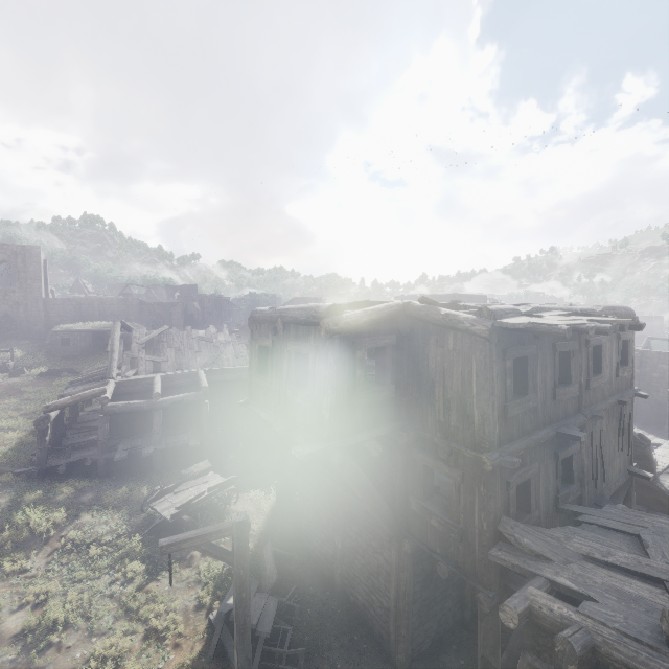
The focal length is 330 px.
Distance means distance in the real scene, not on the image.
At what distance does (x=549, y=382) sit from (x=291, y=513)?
11286 millimetres

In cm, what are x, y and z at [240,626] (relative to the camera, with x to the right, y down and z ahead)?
(-180, 562, 644)

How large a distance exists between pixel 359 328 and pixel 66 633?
1088 cm

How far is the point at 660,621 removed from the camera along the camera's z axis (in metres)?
4.20

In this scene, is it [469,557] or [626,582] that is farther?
[469,557]

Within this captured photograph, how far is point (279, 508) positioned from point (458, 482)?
971 cm

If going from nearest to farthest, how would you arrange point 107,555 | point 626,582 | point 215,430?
point 626,582
point 107,555
point 215,430

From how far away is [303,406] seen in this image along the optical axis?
813 cm

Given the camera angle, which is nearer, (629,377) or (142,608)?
(142,608)

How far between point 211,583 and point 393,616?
5700mm

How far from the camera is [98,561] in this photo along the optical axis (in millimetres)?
10742

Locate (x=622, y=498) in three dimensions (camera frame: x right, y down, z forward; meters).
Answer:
(9.93, 5.64, 11.53)

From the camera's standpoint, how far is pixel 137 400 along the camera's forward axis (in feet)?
54.6

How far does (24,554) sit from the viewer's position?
10891 mm

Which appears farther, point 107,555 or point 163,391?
point 163,391

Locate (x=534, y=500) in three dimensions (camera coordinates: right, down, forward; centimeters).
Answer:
(464, 384, 776)

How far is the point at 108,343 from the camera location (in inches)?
810

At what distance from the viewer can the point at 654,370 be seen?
30.2 meters

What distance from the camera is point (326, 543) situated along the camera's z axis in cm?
1120

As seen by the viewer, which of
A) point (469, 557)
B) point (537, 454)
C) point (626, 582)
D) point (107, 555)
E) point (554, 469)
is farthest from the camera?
point (107, 555)

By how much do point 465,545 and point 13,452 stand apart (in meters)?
21.1

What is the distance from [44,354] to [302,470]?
35.3 metres

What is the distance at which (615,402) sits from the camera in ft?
34.7
